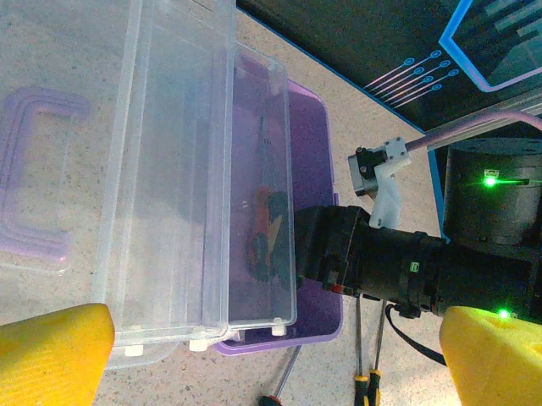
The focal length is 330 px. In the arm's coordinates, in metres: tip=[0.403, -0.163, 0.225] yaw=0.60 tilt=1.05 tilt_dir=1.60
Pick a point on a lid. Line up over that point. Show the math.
Lid: pixel (76, 188)
Spot straight below the gripper: (145, 321)
Offset right in the picture ≈ -0.023 m
Offset up in the picture ≈ 0.098 m
Picture right, in the arm's axes = (cos(yaw), sin(yaw)) = (cos(0.60), sin(0.60)) = (0.825, 0.565)
Picture up, in the arm's axes = (-sin(yaw), cos(yaw)) = (-0.565, 0.825)
Move = offset right × picture right + offset up × picture up = -0.023 × (0.825, 0.565) + 0.098 × (-0.565, 0.825) = (-0.074, 0.068) m
Goal = tip + move = (0.403, -0.163) + (-0.074, 0.068) = (0.329, -0.095) m
Length of the move = √((-0.074)² + 0.068²) = 0.100 m
Lined up before moving (within 0.02 m)? 0.100 ≥ 0.02, so no
